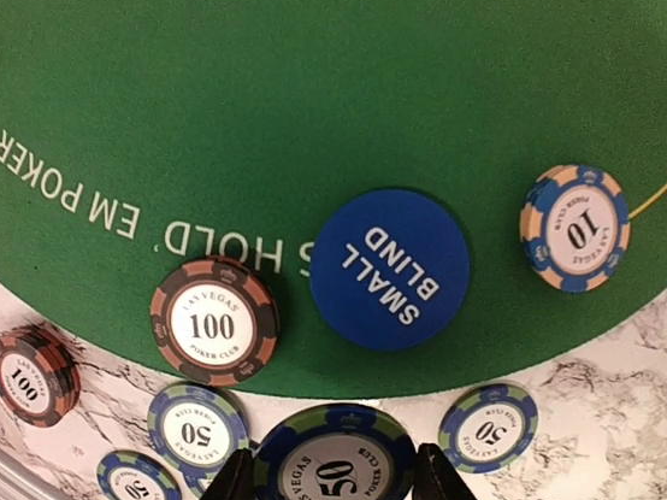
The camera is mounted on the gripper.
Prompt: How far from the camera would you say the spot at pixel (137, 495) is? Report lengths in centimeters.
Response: 14

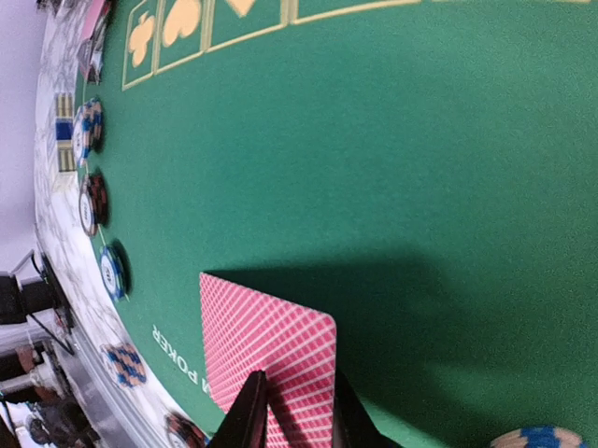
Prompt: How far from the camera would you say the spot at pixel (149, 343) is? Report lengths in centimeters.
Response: 20

